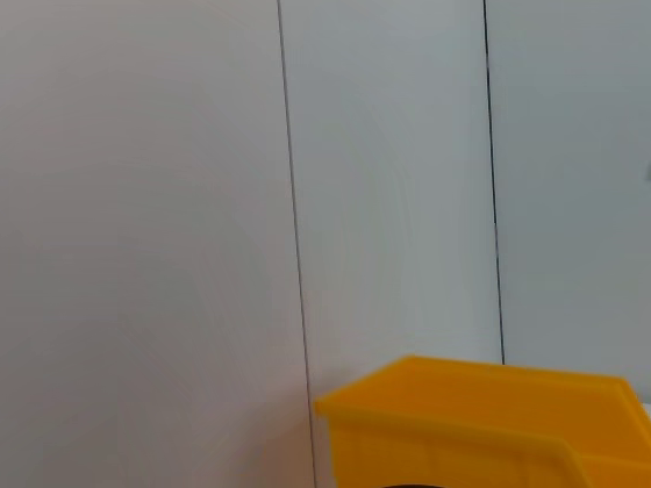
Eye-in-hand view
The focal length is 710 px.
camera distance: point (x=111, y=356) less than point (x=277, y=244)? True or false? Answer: true
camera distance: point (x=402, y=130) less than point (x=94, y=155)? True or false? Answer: false
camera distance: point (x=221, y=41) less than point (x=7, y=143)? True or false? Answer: false
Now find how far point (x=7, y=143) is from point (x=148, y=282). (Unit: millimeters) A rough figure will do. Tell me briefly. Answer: The distance separating point (x=148, y=282) and point (x=7, y=143) is roughly 126 mm.
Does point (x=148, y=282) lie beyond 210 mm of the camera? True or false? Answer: true
